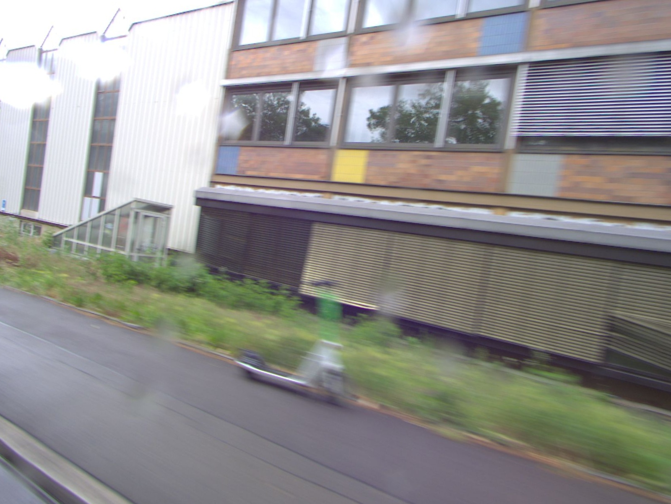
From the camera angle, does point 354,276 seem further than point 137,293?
Yes

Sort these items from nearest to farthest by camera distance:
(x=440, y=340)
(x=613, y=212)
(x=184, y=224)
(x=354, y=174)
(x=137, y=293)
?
(x=137, y=293), (x=613, y=212), (x=440, y=340), (x=354, y=174), (x=184, y=224)

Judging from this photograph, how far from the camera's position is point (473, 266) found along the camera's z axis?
10.1m

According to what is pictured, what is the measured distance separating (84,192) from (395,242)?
16.0 meters

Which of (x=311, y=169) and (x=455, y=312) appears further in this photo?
(x=311, y=169)

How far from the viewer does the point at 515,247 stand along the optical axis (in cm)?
972

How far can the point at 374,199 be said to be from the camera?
478 inches

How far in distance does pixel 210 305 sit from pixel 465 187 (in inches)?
273

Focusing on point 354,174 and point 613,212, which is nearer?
point 613,212

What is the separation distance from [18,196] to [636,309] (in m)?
27.4

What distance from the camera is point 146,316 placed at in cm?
625

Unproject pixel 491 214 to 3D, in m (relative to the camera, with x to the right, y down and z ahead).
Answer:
(3.72, -0.85, 10.18)

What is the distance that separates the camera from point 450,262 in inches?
409

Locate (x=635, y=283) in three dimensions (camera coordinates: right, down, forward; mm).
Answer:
(6003, 619, 8653)

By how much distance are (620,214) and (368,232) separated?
566 centimetres

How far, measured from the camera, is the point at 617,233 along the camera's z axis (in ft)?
28.7

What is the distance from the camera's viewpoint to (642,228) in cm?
920

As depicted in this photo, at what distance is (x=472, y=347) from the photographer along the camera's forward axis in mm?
10574

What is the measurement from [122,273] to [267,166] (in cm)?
600

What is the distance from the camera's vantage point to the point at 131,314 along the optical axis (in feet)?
21.6

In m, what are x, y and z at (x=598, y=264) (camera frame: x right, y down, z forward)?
(5.48, 0.26, 8.98)

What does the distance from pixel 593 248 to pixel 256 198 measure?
9086 millimetres

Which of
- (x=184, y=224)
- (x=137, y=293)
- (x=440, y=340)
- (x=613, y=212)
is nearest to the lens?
(x=137, y=293)
